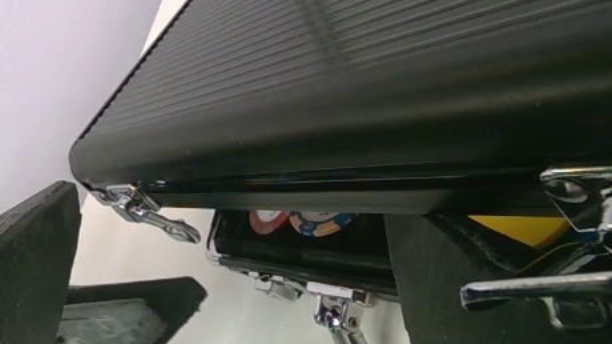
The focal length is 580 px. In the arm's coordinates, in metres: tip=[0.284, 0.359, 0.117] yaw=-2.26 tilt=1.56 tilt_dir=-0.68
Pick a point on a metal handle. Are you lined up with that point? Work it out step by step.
Metal handle: pixel (338, 315)
Spot straight below the gripper: (232, 190)
Offset right in the picture ≈ -0.047 m, ignoring height (the point only appears right of the landing spot because of the viewpoint)
Offset up in the picture ≈ -0.001 m
Picture right, in the arm's axes = (cos(yaw), sin(yaw)) = (cos(-2.26), sin(-2.26)) = (-0.636, -0.772)
Picture up, in the arm's axes = (-sin(yaw), cos(yaw)) = (0.772, -0.636)
Move = offset right × picture right + offset up × picture up = -0.047 × (-0.636, -0.772) + (-0.001) × (0.772, -0.636) = (0.029, 0.037) m
Target = tip + move = (0.284, 0.359) + (0.029, 0.037) = (0.313, 0.396) m
Length of the move = √(0.029² + 0.037²) = 0.047 m
Lined up (within 0.02 m)? 0.047 ≥ 0.02, so no
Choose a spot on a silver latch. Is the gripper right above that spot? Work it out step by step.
Silver latch: pixel (123, 198)
Spot straight below the gripper: (232, 190)
Offset right in the picture ≈ -0.067 m
Offset up in the picture ≈ 0.029 m
Picture right, in the arm's axes = (cos(yaw), sin(yaw)) = (cos(-2.26), sin(-2.26)) = (-0.636, -0.772)
Picture up, in the arm's axes = (-sin(yaw), cos(yaw)) = (0.772, -0.636)
Move = offset right × picture right + offset up × picture up = -0.067 × (-0.636, -0.772) + 0.029 × (0.772, -0.636) = (0.065, 0.033) m
Target = tip + move = (0.284, 0.359) + (0.065, 0.033) = (0.349, 0.392) m
Length of the move = √(0.065² + 0.033²) = 0.073 m
Lined up (within 0.02 m)? 0.073 ≥ 0.02, so no
